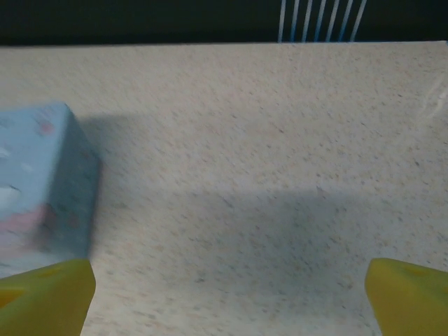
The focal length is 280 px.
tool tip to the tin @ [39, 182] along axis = 9 centimetres
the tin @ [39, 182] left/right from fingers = left: 13 centimetres
